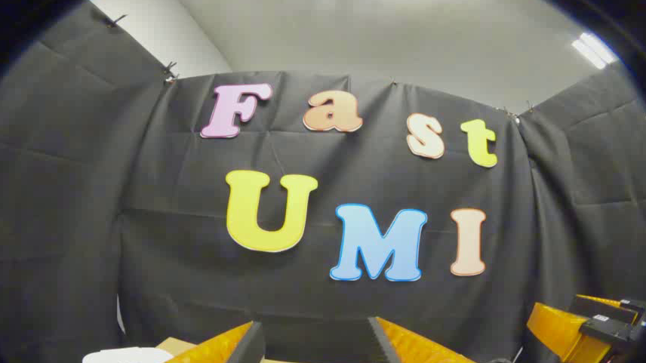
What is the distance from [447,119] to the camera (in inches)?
38.78

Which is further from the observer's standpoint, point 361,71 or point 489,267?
point 361,71

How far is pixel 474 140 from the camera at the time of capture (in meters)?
0.937

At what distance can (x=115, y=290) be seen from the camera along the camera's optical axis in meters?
0.640

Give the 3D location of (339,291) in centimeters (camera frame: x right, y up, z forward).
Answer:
(6.6, -44.6, 77.8)

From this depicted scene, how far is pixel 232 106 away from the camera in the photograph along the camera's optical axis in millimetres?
973

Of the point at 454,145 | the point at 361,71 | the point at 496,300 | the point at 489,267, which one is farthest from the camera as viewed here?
the point at 361,71

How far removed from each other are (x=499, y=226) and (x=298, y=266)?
0.845 metres

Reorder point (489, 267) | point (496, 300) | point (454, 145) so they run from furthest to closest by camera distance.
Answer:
point (454, 145), point (489, 267), point (496, 300)

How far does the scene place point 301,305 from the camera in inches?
29.90

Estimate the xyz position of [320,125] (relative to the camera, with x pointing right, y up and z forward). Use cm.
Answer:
(-0.9, 25.9, 95.4)

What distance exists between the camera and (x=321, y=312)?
2.476ft

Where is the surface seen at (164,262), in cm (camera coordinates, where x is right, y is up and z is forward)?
(-63.1, -34.0, 75.5)

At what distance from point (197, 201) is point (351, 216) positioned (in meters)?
0.592

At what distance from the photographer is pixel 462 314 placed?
70.9 centimetres

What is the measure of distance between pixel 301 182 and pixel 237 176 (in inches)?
9.69

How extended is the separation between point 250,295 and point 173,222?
0.447 meters

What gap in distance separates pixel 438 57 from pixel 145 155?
7.757 ft

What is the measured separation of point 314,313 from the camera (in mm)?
752

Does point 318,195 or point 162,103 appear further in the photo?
point 162,103

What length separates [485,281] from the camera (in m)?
0.736

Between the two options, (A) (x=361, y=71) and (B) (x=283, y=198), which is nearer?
(B) (x=283, y=198)

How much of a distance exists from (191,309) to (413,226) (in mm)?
949
